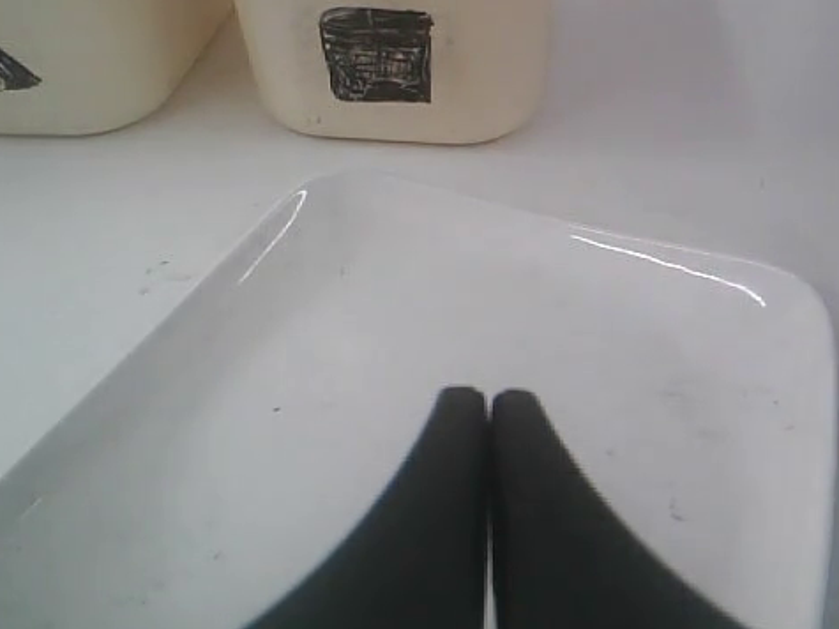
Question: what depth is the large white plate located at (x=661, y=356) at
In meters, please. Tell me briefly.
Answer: Roughly 0.345 meters from the viewpoint.

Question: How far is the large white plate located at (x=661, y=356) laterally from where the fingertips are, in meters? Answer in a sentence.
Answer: That's 0.072 meters to the right.

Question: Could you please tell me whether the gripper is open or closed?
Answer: Closed, or very nearly so.

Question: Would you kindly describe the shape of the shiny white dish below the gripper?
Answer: It looks roughly rectangular, with rounded corners and a raised rim.

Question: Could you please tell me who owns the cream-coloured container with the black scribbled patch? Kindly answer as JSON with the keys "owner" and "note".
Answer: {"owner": null, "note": "The photo doesn't show who owns the container, so I can't tell."}

